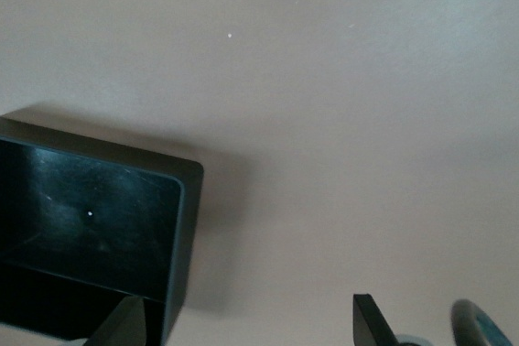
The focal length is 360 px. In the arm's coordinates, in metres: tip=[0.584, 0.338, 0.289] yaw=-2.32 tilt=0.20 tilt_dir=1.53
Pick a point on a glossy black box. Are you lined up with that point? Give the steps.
Glossy black box: at (88, 220)
Spot straight below the gripper: (295, 163)
Gap right in the image: about -0.287 m
Gap up in the image: about -0.084 m
Image right, in the arm's axes = (cos(yaw), sin(yaw)) = (cos(-2.32), sin(-2.32)) = (-0.681, -0.732)
Image up, in the arm's axes = (-sin(yaw), cos(yaw)) = (0.732, -0.681)
Move = gap right * image right + gap up * image up = -0.287 * (-0.681, -0.732) + (-0.084) * (0.732, -0.681) = (0.134, 0.267) m
Goal = tip + move = (0.584, 0.338) + (0.134, 0.267) = (0.718, 0.605) m
Length of the move = sqrt(0.134^2 + 0.267^2) = 0.299 m
Lined up (within 0.02 m)? 0.299 >= 0.02, so no
